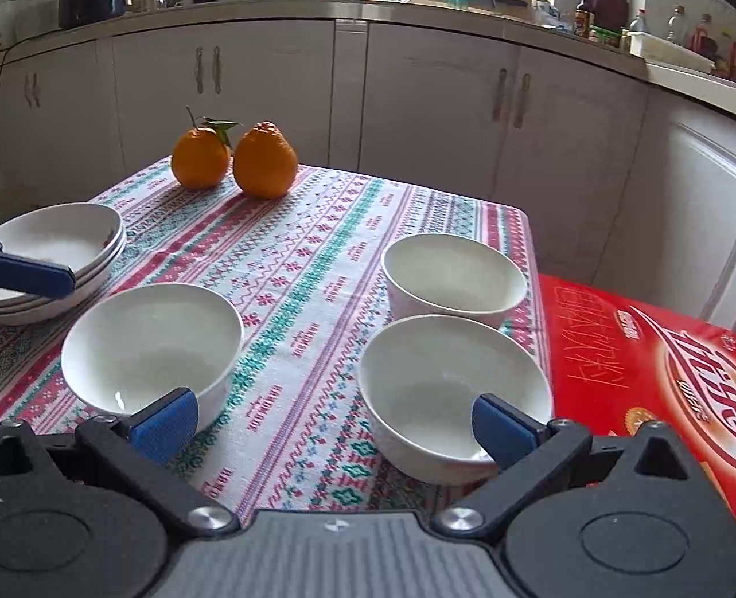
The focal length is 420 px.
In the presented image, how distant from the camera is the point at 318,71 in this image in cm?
101.8

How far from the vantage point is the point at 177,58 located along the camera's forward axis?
1032mm

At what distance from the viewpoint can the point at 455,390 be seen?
0.27 m

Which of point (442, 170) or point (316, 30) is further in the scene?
point (442, 170)

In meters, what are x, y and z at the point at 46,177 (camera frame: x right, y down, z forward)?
(-1.327, -0.510, 1.354)

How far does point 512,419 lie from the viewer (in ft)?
0.37

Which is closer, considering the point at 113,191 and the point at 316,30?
the point at 113,191

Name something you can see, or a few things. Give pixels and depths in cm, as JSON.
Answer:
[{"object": "small counter", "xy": [328, 270], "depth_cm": 39.8}, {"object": "red box", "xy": [655, 362], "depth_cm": 34.4}]

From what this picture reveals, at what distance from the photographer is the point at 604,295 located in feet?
1.41

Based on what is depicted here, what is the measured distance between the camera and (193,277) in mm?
363

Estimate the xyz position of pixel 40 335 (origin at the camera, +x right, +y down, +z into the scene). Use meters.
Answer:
(-0.270, 0.031, 0.278)

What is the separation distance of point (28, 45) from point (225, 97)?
93.2 cm

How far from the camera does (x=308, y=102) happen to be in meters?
1.07

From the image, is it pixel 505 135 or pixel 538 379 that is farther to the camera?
pixel 505 135

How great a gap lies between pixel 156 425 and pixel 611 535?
4.31 inches

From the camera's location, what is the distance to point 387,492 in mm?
219

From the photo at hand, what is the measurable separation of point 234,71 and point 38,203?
3.808 ft

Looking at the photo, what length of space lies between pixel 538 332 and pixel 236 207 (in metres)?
0.36
